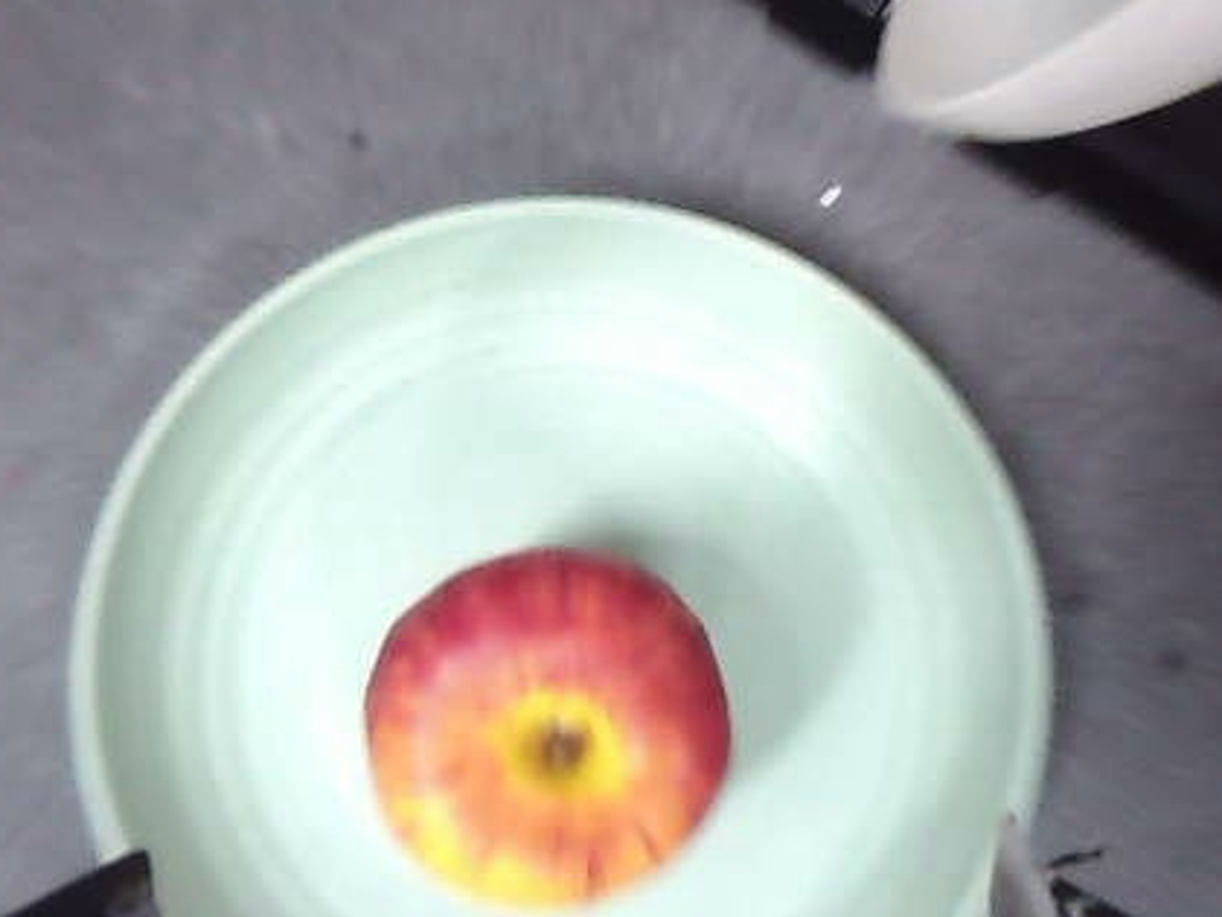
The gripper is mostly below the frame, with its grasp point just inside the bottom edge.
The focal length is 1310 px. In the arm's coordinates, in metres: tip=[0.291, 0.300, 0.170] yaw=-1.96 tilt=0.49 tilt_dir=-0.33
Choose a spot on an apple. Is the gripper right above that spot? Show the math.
Apple: at (551, 723)
Spot straight below the gripper: (598, 847)
Error right in the image ≈ -0.008 m
Error up in the image ≈ 0.022 m
Image right, in the arm's axes = (cos(yaw), sin(yaw)) = (cos(-1.96), sin(-1.96)) = (-0.379, -0.925)
Image up, in the arm's axes = (-sin(yaw), cos(yaw)) = (0.925, -0.379)
Move = error right * image right + error up * image up = -0.008 * (-0.379, -0.925) + 0.022 * (0.925, -0.379) = (0.023, -0.001) m
Goal = tip + move = (0.291, 0.300) + (0.023, -0.001) = (0.314, 0.299) m
Distance to move = sqrt(0.023^2 + (-0.001)^2) = 0.023 m
Lined up (within 0.02 m)? 0.023 >= 0.02, so no
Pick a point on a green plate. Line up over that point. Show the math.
Green plate: at (306, 438)
Spot straight below the gripper: (598, 847)
Error right in the image ≈ -0.066 m
Error up in the image ≈ 0.087 m
Image right, in the arm's axes = (cos(yaw), sin(yaw)) = (cos(-1.96), sin(-1.96)) = (-0.379, -0.925)
Image up, in the arm's axes = (-sin(yaw), cos(yaw)) = (0.925, -0.379)
Move = error right * image right + error up * image up = -0.066 * (-0.379, -0.925) + 0.087 * (0.925, -0.379) = (0.105, 0.028) m
Goal = tip + move = (0.291, 0.300) + (0.105, 0.028) = (0.396, 0.328) m
Distance to move = sqrt(0.105^2 + 0.028^2) = 0.109 m
Lined up before moving (within 0.02 m)? 0.109 >= 0.02, so no
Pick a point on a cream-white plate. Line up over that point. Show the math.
Cream-white plate: at (1118, 13)
Spot straight below the gripper: (598, 847)
Error right in the image ≈ 0.066 m
Error up in the image ≈ 0.110 m
Image right, in the arm's axes = (cos(yaw), sin(yaw)) = (cos(-1.96), sin(-1.96)) = (-0.379, -0.925)
Image up, in the arm's axes = (-sin(yaw), cos(yaw)) = (0.925, -0.379)
Move = error right * image right + error up * image up = 0.066 * (-0.379, -0.925) + 0.110 * (0.925, -0.379) = (0.077, -0.103) m
Goal = tip + move = (0.291, 0.300) + (0.077, -0.103) = (0.368, 0.197) m
Distance to move = sqrt(0.077^2 + (-0.103)^2) = 0.129 m
Lined up before moving (within 0.02 m)? 0.129 >= 0.02, so no
